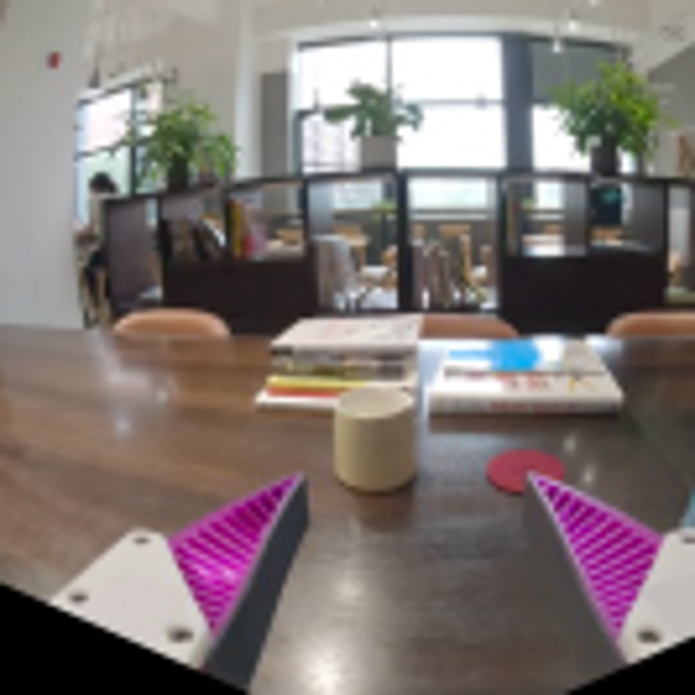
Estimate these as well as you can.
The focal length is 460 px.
Measured from the camera, pixel (655, 75) is 4.28 m away.
The direct distance between pixel (389, 436) and pixel (107, 342) works out to 0.96 m.
When pixel (206, 499) and pixel (295, 640) are compared by distance to the camera, the closer is pixel (295, 640).
Pixel (389, 436) and pixel (148, 321) differ in depth, and the closer of them is pixel (389, 436).
The estimated depth of pixel (368, 300) from the camera is 1.96 m.
Relative to the camera, pixel (107, 342) sits at a depth of 1.11 m.
The straight-line distance between pixel (368, 300) and pixel (206, 499) is 1.56 m.
